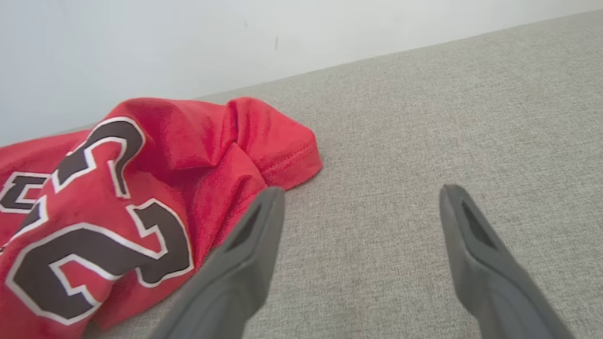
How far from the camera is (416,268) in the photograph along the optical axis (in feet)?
0.560

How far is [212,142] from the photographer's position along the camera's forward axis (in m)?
0.239

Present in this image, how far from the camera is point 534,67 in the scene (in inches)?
11.13

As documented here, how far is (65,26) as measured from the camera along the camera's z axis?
62.4 cm

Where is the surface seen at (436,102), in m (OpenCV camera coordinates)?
(0.101, -0.051, 0.280)

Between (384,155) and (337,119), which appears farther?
(337,119)

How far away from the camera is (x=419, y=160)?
230 mm

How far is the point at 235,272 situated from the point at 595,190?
183mm

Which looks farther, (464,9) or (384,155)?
(464,9)

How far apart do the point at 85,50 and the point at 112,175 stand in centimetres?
53.5

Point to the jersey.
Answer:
[66, 214]

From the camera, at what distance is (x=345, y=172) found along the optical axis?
0.242 m

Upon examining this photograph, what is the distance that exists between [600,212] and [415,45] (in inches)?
17.57

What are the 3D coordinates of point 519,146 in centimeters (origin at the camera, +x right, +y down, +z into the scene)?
(13.0, -1.4, 21.1)

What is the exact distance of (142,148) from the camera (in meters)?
0.208

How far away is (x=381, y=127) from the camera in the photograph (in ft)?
0.890

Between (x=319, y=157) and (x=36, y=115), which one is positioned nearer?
(x=319, y=157)

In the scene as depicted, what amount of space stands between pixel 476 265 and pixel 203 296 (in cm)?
5.5
